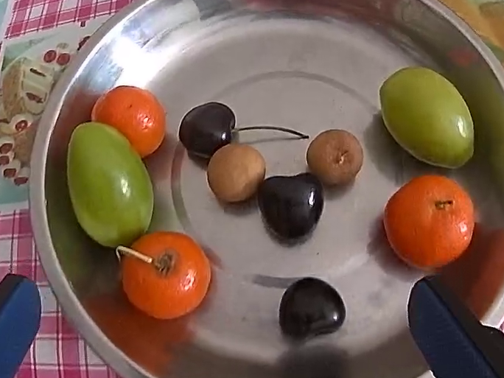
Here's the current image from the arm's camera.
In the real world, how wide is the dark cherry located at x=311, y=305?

0.027 meters

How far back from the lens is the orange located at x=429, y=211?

0.170 meters

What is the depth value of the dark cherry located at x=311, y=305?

0.174 meters

